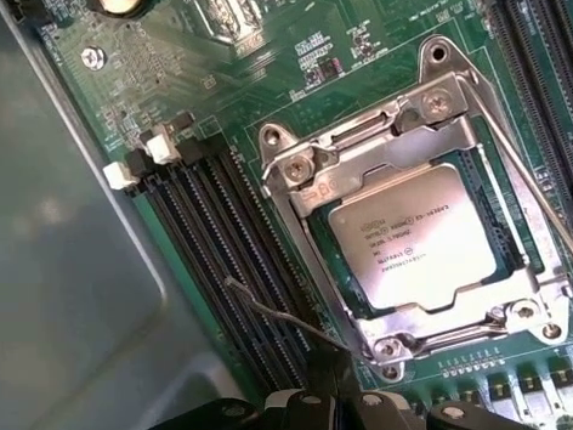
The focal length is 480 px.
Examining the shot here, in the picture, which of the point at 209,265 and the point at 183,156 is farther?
the point at 209,265

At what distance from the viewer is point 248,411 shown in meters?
0.102

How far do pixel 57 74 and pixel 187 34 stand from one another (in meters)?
0.054

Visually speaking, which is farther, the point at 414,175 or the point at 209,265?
the point at 209,265

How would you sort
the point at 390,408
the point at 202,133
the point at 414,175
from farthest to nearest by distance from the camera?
the point at 202,133 > the point at 414,175 > the point at 390,408

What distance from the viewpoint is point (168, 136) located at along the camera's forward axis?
16.6 cm

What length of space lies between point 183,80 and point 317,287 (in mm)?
84

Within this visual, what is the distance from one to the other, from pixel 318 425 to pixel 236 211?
9.0 cm

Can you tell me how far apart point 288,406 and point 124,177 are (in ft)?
0.306

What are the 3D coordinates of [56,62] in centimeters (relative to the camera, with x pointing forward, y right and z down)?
(17.2, -8.3, -5.5)

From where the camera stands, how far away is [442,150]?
13.5cm

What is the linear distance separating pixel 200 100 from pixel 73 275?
7.0 cm

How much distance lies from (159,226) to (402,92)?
0.325 feet

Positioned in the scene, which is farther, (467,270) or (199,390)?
(199,390)

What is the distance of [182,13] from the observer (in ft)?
0.504

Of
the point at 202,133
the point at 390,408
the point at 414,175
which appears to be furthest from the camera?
the point at 202,133

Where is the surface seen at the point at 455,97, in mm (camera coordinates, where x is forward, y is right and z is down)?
(132, 47, -32)

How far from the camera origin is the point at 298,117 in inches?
6.03

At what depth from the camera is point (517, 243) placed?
5.56 inches

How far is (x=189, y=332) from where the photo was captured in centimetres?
18.6

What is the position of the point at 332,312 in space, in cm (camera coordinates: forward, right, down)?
(17.0, 1.6, 3.5)

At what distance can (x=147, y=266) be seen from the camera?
0.180 m

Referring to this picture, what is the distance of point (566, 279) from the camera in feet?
0.467
